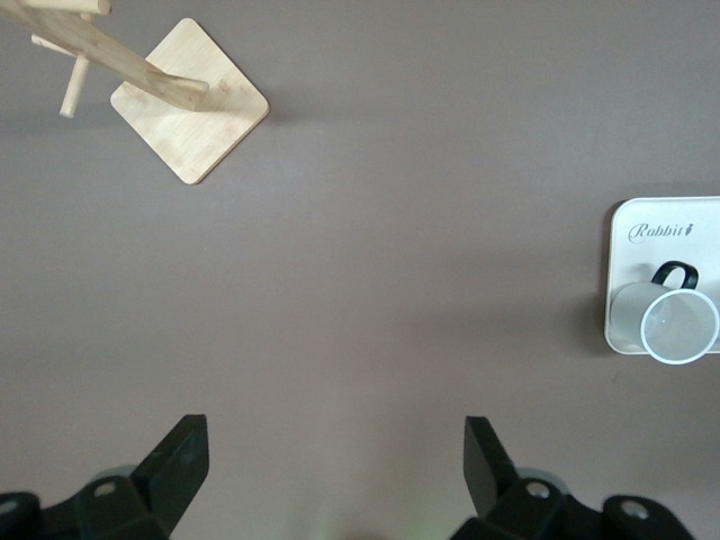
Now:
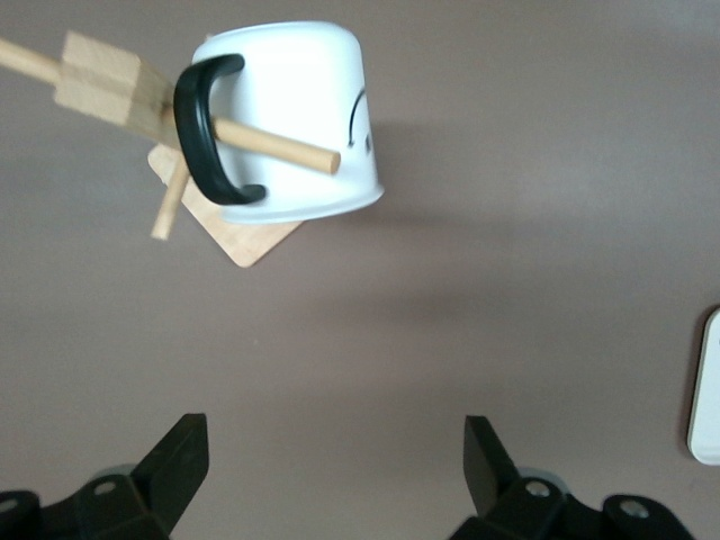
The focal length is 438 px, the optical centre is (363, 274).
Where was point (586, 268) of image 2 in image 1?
[490, 172]
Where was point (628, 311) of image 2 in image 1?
[535, 211]
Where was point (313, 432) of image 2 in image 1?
[257, 326]
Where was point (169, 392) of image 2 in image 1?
[140, 291]
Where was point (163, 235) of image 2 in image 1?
[69, 110]
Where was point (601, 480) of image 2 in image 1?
[524, 374]
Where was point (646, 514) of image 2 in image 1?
on the gripper
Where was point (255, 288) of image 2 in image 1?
[202, 202]
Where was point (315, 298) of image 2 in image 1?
[251, 209]
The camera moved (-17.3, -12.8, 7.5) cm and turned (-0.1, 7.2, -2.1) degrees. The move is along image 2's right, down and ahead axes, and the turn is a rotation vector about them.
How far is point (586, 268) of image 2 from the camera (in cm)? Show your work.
Match in image 1: (490, 172)
Lens distortion: small
Corrected for the turn = (490, 172) rotated by (0.1, -7.2, 2.1) degrees = (436, 178)
Disparity in x = 436 - 586 = -150 px
Pixels from centre = 436 - 363 = 73 px
Depth = (focal length * move right - pixels from centre * move ahead) / disparity = (438 * (-17.3) - 73 * 7.5) / (-150) = (-7577.4 - 547.5) / (-150) = -8124.9 / (-150) = 54.2 cm
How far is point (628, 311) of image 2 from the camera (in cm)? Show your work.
Match in image 1: (535, 211)
Lens distortion: small
Corrected for the turn = (535, 211) rotated by (0.1, -7.2, 2.1) degrees = (476, 218)
Disparity in x = 476 - 628 = -152 px
Pixels from centre = 476 - 363 = 113 px
Depth = (focal length * move right - pixels from centre * move ahead) / disparity = (438 * (-17.3) - 113 * 7.5) / (-152) = (-7577.4 - 847.5) / (-152) = -8424.9 / (-152) = 55.4 cm
